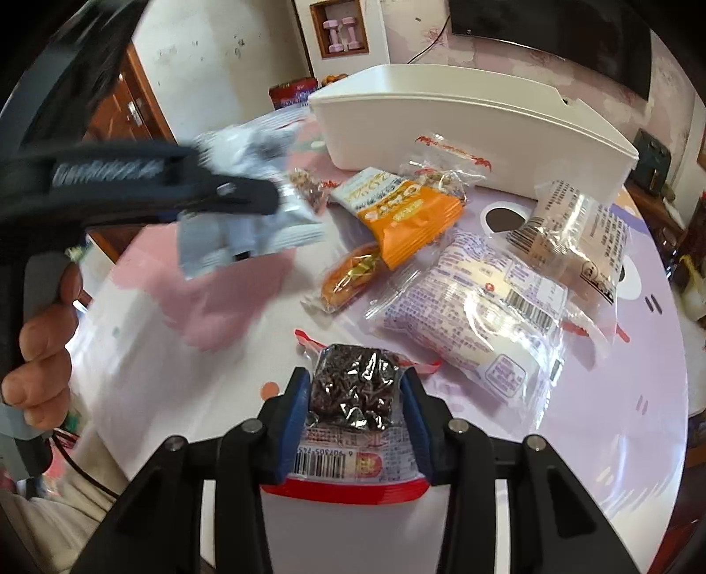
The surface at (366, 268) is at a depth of 15.7 centimetres.
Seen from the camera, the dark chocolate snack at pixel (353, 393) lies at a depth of 11.0 centimetres.
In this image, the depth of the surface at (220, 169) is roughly 11.2 centimetres.
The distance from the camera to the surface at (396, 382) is 11.3 centimetres.
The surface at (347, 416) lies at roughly 10.5 centimetres from the camera.
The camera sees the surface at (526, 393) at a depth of 10.7 centimetres.
